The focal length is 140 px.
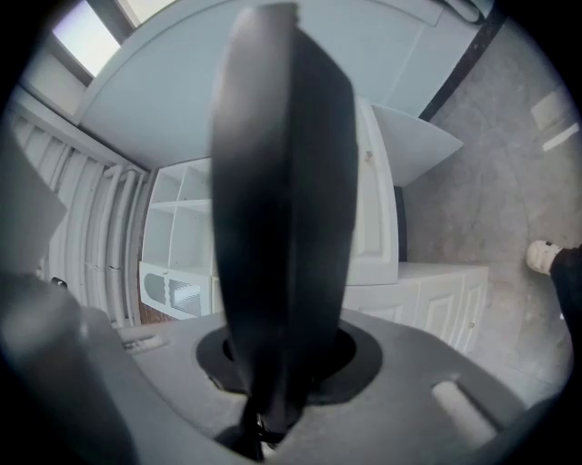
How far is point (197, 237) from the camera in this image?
35.95 inches

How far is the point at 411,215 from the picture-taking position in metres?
0.788

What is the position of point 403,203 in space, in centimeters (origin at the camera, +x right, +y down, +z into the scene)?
(82.6, -22.1, 85.6)

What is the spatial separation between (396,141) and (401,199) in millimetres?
535

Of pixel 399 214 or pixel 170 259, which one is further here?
pixel 399 214

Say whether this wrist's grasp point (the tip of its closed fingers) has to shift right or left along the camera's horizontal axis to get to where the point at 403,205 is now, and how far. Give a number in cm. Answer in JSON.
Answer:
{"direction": "right", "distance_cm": 83.0}

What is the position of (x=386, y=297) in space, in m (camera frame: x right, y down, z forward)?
(0.211, 0.143, 0.257)

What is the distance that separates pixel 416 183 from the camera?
72.3 cm

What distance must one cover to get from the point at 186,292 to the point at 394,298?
0.921m

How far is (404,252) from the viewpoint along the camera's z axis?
0.816m

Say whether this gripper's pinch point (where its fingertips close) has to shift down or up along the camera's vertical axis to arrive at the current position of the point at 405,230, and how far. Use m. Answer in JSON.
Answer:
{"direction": "up", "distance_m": 0.076}

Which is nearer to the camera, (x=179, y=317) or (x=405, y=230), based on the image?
(x=179, y=317)

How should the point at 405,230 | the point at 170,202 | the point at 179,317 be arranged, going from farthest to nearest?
the point at 405,230
the point at 170,202
the point at 179,317

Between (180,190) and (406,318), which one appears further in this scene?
(180,190)

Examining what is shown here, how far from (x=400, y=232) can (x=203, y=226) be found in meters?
1.440

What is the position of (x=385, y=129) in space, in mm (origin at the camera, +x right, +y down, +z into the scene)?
(391, -441, 434)

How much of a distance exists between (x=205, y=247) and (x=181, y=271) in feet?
0.959

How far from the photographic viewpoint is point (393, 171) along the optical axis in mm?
712

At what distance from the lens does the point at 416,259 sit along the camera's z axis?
0.729 meters

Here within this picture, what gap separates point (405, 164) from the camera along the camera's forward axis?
623 mm

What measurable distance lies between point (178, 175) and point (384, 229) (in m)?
1.299

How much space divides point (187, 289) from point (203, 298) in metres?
0.116

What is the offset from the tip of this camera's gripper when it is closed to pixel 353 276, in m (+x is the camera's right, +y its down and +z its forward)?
(0.136, 0.039, 0.167)

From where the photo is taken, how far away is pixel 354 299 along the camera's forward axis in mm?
259

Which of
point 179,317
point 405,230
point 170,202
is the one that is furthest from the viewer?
point 405,230

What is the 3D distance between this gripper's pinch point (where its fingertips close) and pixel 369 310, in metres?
0.257

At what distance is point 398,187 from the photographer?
0.872m
